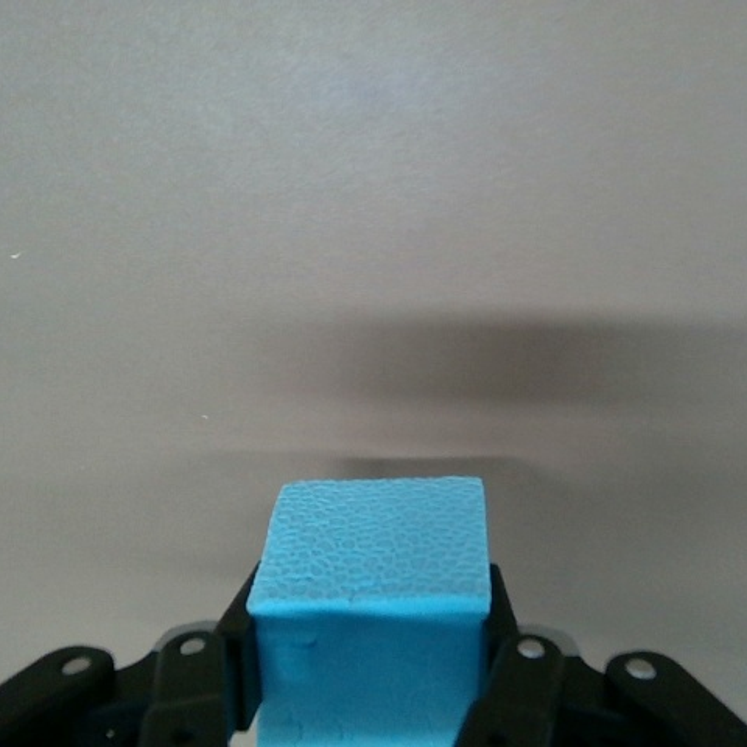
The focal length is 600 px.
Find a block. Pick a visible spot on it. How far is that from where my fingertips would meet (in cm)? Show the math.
Where the fingertips would meet: pixel (381, 595), depth ≈ 16.4 cm
Block: pixel (371, 598), depth ≈ 13.0 cm
Ahead = object depth - fingertip depth = 13.0 - 16.4 = -3.4 cm
Right of the fingertips ≈ 0.0 cm
Down from the fingertips ≈ -1.1 cm
Total distance = sqrt(ahead^2 + right^2 + down^2) = sqrt((-3.4)^2 + 0.0^2 + (-1.1)^2) = 3.6 cm
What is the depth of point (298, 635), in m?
0.13
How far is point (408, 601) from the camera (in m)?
0.13
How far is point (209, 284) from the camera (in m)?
0.22
